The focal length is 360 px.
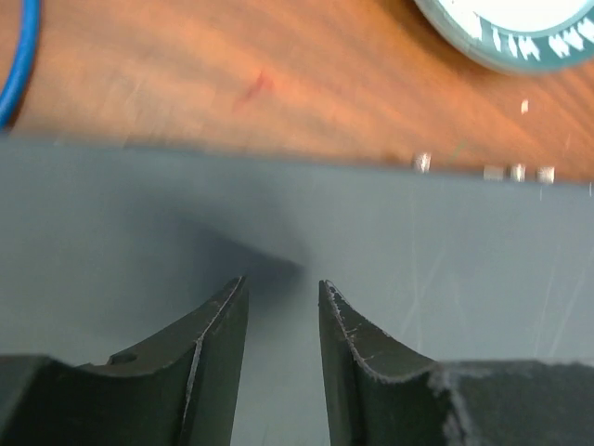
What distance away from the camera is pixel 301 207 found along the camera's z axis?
161mm

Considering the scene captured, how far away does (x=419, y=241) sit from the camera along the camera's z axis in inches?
7.05

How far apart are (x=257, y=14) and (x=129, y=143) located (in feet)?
0.30

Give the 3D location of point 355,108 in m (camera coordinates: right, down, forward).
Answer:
(0.029, -0.066, 0.204)

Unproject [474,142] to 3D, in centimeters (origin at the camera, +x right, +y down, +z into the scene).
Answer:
(11.0, -5.3, 23.0)

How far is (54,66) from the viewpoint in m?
0.16

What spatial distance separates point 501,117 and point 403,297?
142mm

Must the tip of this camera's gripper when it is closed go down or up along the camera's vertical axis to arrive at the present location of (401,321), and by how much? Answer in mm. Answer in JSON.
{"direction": "down", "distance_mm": 25}

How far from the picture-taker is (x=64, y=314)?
0.461ft

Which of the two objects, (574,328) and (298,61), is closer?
(298,61)

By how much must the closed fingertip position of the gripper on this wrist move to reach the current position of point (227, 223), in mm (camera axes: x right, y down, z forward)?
(-24, -25, 5)

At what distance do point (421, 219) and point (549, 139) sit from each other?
145 mm

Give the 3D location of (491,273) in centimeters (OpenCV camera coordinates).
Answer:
(10.3, 2.6, 19.6)

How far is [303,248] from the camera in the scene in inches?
6.44

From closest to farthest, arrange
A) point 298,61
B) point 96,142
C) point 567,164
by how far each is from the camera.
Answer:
point 96,142 < point 298,61 < point 567,164

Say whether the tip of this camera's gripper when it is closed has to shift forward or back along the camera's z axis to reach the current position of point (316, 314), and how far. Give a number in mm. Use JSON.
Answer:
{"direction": "forward", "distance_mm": 23}

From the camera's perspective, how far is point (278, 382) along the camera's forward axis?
0.562 feet

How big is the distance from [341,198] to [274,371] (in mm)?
87

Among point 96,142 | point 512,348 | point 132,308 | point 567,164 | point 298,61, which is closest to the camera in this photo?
point 132,308

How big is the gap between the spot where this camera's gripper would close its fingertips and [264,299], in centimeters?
1.9

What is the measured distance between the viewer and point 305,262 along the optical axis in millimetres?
165

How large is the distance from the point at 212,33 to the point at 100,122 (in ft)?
0.23

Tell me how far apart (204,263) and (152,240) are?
0.02 meters

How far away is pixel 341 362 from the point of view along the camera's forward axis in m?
0.08

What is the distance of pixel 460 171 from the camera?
0.23m

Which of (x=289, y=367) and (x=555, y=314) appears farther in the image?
(x=555, y=314)

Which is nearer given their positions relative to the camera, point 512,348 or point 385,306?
point 385,306
